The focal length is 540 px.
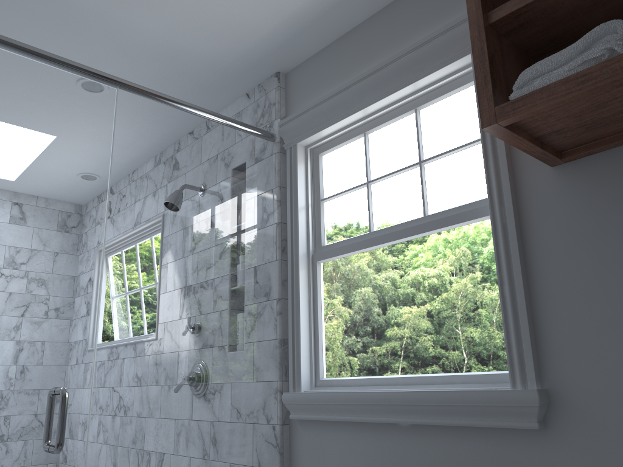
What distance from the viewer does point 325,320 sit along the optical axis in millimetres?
14512

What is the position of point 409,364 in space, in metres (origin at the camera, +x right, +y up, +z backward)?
(2.44, -3.28, -13.50)

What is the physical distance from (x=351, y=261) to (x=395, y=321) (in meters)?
2.09

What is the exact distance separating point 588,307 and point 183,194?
5.39m

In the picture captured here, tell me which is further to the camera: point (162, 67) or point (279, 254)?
point (162, 67)

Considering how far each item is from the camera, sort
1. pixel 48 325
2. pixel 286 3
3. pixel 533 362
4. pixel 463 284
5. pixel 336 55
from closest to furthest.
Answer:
pixel 533 362
pixel 286 3
pixel 336 55
pixel 48 325
pixel 463 284

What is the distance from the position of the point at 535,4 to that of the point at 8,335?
18.6 ft

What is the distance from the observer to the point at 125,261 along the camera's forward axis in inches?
241

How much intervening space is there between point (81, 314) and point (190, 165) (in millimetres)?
2072

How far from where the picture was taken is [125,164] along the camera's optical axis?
21.3 ft

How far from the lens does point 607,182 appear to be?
1353 millimetres

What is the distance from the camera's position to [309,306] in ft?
7.04

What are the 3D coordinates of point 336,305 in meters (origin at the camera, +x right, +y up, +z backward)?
(0.68, -1.95, -14.60)

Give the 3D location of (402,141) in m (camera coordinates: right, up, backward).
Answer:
(0.65, 0.65, -3.84)

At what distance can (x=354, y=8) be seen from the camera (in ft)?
6.83

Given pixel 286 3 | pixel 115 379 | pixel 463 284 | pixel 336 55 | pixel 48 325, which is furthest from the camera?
pixel 463 284

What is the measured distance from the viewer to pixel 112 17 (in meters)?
2.10

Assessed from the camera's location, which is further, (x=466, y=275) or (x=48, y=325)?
(x=466, y=275)

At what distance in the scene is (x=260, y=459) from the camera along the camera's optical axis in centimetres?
453

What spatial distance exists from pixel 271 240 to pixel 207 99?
3344 mm

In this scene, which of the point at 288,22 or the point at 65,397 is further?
the point at 288,22

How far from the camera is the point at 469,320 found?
1344 centimetres

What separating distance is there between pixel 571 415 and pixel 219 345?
4142mm
